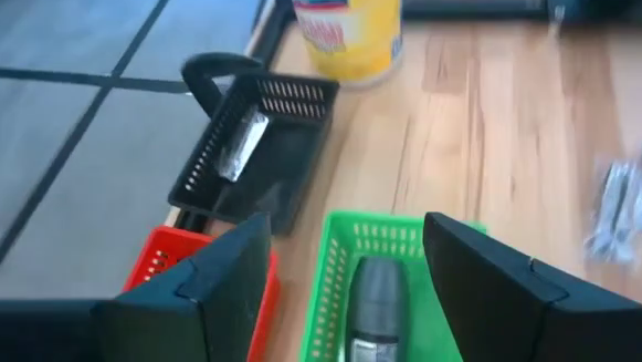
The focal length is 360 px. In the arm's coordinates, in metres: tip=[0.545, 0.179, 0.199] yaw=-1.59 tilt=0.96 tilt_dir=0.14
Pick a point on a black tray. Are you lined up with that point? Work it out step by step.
Black tray: at (259, 153)
Where the gripper would land if lowered straight down: (391, 323)
Error right in the image ≈ -0.118 m
Error up in the image ≈ 0.176 m
Image right, in the arm's axes = (cos(yaw), sin(yaw)) = (cos(-1.59), sin(-1.59)) = (-0.019, -1.000)
Image up, in the arm's axes = (-sin(yaw), cos(yaw)) = (1.000, -0.019)
Move = error right * image right + error up * image up = -0.118 * (-0.019, -1.000) + 0.176 * (1.000, -0.019) = (0.178, 0.115) m
Goal = tip + move = (0.545, 0.179) + (0.178, 0.115) = (0.723, 0.294) m
Length of the move = sqrt(0.178^2 + 0.115^2) = 0.212 m
Lined up (within 0.02 m)? 0.212 >= 0.02, so no
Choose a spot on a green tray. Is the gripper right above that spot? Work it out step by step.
Green tray: at (340, 273)
Where the gripper would land if lowered straight down: (391, 323)
Error right in the image ≈ -0.037 m
Error up in the image ≈ 0.042 m
Image right, in the arm's axes = (cos(yaw), sin(yaw)) = (cos(-1.59), sin(-1.59)) = (-0.019, -1.000)
Image up, in the arm's axes = (-sin(yaw), cos(yaw)) = (1.000, -0.019)
Move = error right * image right + error up * image up = -0.037 * (-0.019, -1.000) + 0.042 * (1.000, -0.019) = (0.043, 0.036) m
Goal = tip + move = (0.545, 0.179) + (0.043, 0.036) = (0.588, 0.215) m
Length of the move = sqrt(0.043^2 + 0.036^2) = 0.056 m
Lined up (within 0.02 m)? 0.056 >= 0.02, so no
